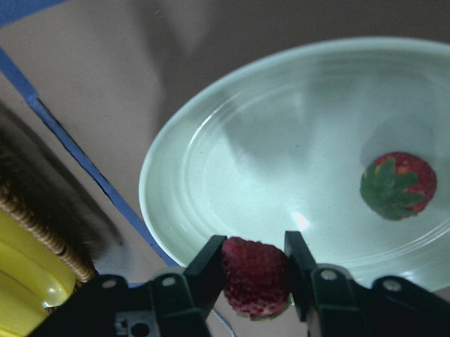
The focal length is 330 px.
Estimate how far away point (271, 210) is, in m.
0.195
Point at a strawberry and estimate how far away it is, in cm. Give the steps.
Position in the image: (399, 182)
Edges: (377, 212), (418, 158)
Span in the image = √((418 - 377)² + (212 - 158)²) = 68 px
True span ≈ 3.0 cm
Depth = focal length · true span / span in the image = 330 · 3.0 / 68 = 14.6 cm
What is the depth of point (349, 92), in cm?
13.3
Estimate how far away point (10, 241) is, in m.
0.190
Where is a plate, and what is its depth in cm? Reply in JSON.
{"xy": [264, 156], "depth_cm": 16.5}
